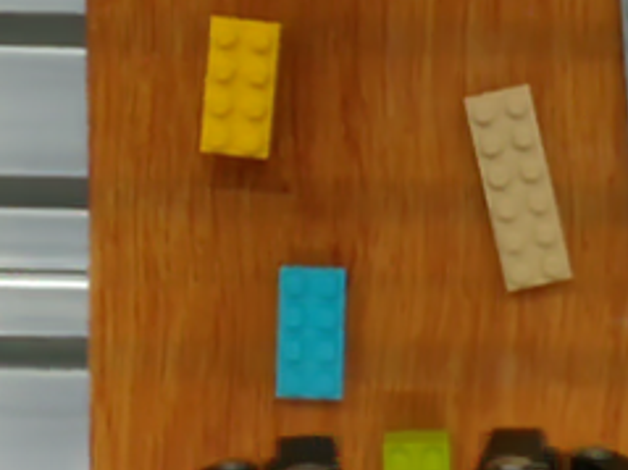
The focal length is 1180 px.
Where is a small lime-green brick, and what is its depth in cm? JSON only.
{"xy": [416, 447], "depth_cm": 28.7}
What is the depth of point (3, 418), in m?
0.302
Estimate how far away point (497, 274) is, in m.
0.293
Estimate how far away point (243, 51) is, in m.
0.279
